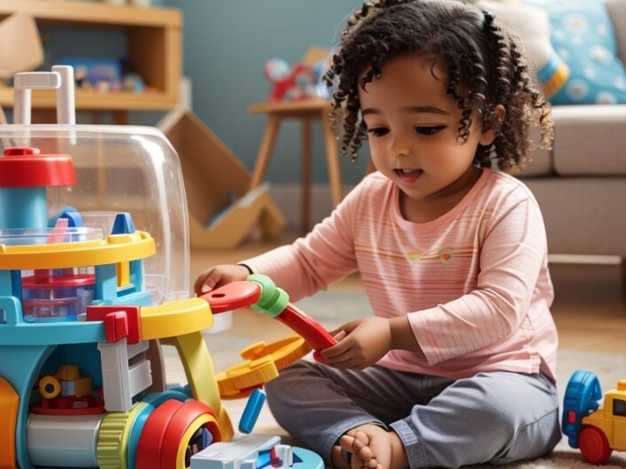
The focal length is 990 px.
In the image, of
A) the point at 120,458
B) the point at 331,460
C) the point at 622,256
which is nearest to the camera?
the point at 120,458

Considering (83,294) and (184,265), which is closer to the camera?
(83,294)

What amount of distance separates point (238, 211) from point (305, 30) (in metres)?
1.12

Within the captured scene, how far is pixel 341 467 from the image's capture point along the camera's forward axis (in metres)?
0.99

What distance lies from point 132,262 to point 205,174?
9.95 ft

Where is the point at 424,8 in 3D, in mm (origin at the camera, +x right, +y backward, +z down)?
(120, -1073, -243)

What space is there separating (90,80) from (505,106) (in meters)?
3.24

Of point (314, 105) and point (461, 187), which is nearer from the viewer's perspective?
point (461, 187)

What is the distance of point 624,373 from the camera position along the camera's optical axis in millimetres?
1449

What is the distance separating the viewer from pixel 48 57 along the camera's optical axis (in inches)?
169

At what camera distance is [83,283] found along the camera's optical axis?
2.89 ft

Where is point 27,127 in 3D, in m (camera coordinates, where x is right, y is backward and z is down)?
(-0.28, -0.98, -0.11)

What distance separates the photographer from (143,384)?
89cm

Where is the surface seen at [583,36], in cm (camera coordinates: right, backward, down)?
(74, -276, -54)

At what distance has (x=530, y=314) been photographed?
43.1 inches

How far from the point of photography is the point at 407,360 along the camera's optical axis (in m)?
1.11

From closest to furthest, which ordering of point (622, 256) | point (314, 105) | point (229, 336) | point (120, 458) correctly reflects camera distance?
point (120, 458)
point (229, 336)
point (622, 256)
point (314, 105)

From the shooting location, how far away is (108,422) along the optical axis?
0.85 m

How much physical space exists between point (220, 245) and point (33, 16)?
4.18ft

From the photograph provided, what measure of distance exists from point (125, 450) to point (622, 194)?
159cm

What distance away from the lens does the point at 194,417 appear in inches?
34.0

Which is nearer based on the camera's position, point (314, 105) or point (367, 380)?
point (367, 380)

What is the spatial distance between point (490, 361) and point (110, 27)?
369 cm
